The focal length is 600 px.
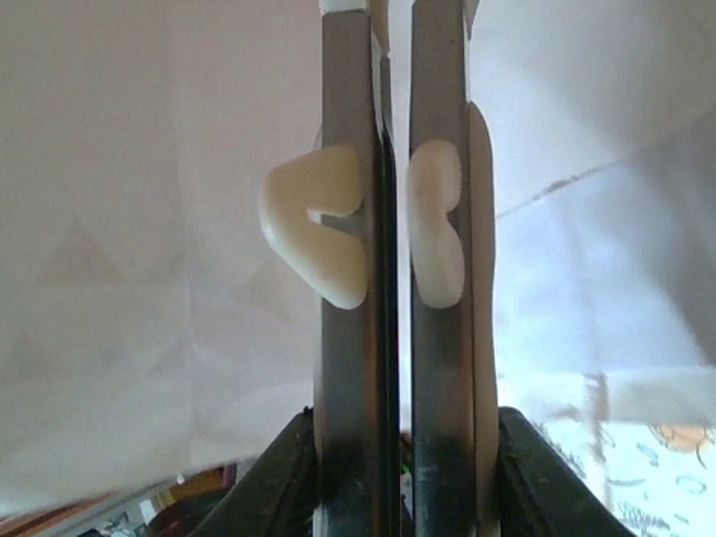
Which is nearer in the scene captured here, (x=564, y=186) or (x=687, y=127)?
(x=687, y=127)

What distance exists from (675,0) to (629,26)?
1.3cm

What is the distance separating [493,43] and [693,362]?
11.5cm

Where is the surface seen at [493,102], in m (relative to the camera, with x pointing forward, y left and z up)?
(0.197, -0.046, 0.056)

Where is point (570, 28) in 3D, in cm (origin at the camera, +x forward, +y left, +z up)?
(16.3, -6.0, 6.9)

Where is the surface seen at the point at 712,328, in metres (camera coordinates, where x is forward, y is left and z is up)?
(0.157, -0.097, -0.016)

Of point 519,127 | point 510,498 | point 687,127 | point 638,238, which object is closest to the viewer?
point 510,498

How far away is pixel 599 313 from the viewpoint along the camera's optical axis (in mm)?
188

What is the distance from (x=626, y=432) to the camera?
0.20 m

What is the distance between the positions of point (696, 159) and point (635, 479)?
11.3 centimetres

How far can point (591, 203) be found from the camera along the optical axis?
0.18 metres

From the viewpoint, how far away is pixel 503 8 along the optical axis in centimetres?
18.0

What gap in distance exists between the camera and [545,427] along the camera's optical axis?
22.9 cm

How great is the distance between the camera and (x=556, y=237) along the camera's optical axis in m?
0.19

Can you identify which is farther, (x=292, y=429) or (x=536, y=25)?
(x=536, y=25)

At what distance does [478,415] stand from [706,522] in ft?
0.49

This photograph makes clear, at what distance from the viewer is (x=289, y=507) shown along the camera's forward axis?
6.6cm

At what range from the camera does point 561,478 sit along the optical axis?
68 millimetres

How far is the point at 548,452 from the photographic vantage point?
7.4 centimetres

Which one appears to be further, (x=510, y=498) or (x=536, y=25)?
(x=536, y=25)

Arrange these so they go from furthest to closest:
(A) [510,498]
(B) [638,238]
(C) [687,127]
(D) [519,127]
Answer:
(D) [519,127] → (B) [638,238] → (C) [687,127] → (A) [510,498]
